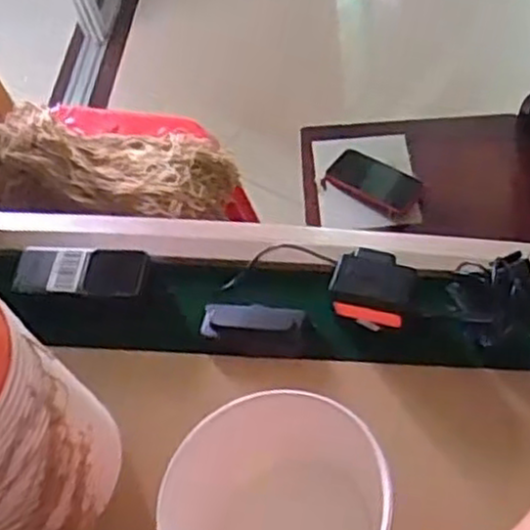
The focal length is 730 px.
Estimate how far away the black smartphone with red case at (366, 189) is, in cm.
122.6
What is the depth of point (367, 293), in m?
0.673
